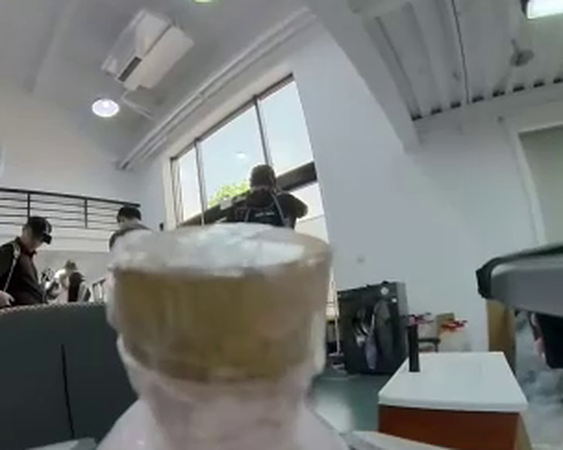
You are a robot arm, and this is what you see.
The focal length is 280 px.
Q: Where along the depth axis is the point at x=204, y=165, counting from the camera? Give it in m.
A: approx. 5.99 m
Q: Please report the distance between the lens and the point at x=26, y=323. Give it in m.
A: approx. 0.37 m
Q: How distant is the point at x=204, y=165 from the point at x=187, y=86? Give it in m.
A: approx. 1.67 m
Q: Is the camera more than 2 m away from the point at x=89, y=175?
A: yes
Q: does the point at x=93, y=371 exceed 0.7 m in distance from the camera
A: no
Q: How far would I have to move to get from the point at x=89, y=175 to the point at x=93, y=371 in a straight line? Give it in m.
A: approx. 6.68 m
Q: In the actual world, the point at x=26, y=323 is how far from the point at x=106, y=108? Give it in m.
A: approx. 5.85 m
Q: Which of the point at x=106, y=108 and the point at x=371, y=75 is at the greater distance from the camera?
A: the point at x=106, y=108
